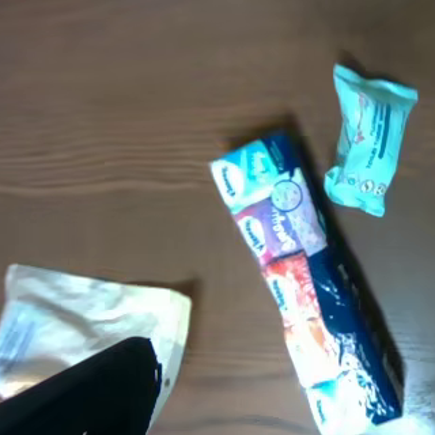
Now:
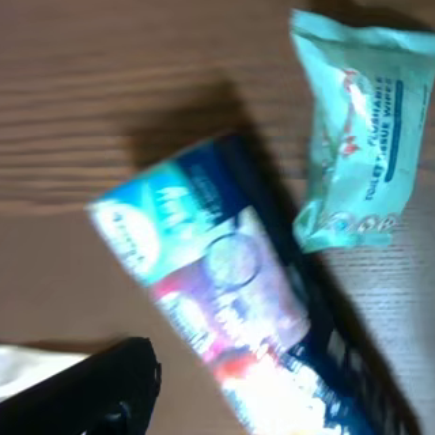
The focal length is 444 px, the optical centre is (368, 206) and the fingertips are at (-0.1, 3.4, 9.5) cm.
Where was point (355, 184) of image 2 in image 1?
[361, 157]
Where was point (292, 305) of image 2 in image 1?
[318, 228]
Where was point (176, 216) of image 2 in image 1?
[257, 169]
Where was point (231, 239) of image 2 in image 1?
[287, 183]
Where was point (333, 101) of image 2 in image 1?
[352, 112]
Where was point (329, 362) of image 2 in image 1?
[337, 272]
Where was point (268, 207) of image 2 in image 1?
[308, 176]
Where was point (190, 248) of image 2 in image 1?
[263, 189]
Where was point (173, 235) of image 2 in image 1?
[254, 180]
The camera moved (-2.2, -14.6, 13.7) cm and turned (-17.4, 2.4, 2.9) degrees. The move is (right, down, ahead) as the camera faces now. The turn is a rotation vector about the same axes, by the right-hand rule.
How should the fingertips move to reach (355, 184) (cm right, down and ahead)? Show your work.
Same point in image 1: (361, 157)
Lens distortion: small
Without the rotation = (361, 157) rotated by (17.4, -2.4, -2.9) degrees = (335, 12)
Parallax in y = 12 - 184 = -172 px
Pixels from centre = 12 - 206 = -194 px
Depth = (focal length · move down - pixels from centre · move ahead) / parallax = (444 · (-14.6) - (-194) · 13.7) / (-172) = (-6482.4 - (-2657.8)) / (-172) = -3824.6 / (-172) = 22.2 cm
Right of the camera = (x - centre x) · depth / focal length = (355 - 368) · 22.2 / 444 = -0.6 cm
Down from the camera = (y - centre y) · depth / focal length = (184 - 206) · 22.2 / 444 = -1.1 cm
From the fingertips = (right, down, depth) - fingertips = (-0.6, -1.1, 22.2) - (-0.1, 3.4, 9.5) = (-0.5, -4.5, 12.7) cm
If I closed now, would that point be between the fingertips? no
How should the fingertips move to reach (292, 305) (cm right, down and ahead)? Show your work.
Same point in image 1: (318, 228)
Lens distortion: small
Without the rotation = (318, 228) rotated by (17.4, -2.4, -2.9) degrees = (295, 94)
Parallax in y = 94 - 305 = -211 px
Pixels from centre = 94 - 206 = -112 px
Depth = (focal length · move down - pixels from centre · move ahead) / parallax = (444 · (-14.6) - (-112) · 13.7) / (-211) = (-6482.4 - (-1534.4)) / (-211) = -4948 / (-211) = 23.5 cm
Right of the camera = (x - centre x) · depth / focal length = (292 - 368) · 23.5 / 444 = -4.0 cm
Down from the camera = (y - centre y) · depth / focal length = (305 - 206) · 23.5 / 444 = 5.2 cm
From the fingertips = (right, down, depth) - fingertips = (-4.0, 5.2, 23.5) - (-0.1, 3.4, 9.5) = (-3.9, 1.8, 14.0) cm
If I closed now, would that point be between the fingertips? no
